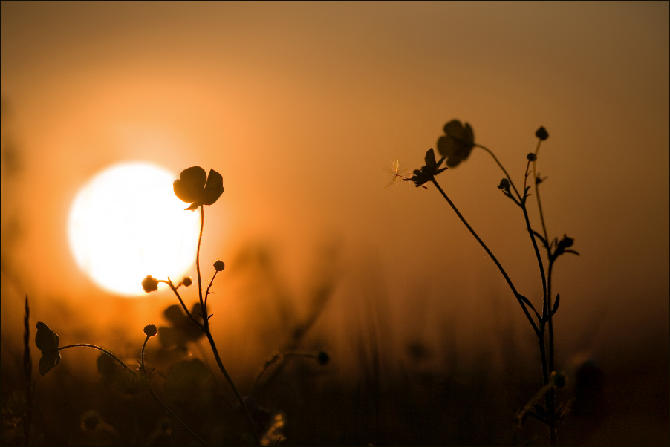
1. what length is the branching stem at (492, 258)
(in cm) Round it. Digits only.
8
2. Estimate, in the real 3D scene, the distance from the silhouetted plant at (555, 249) to the branching stem at (492, 258). (in cm) Round it. Digits only.
4
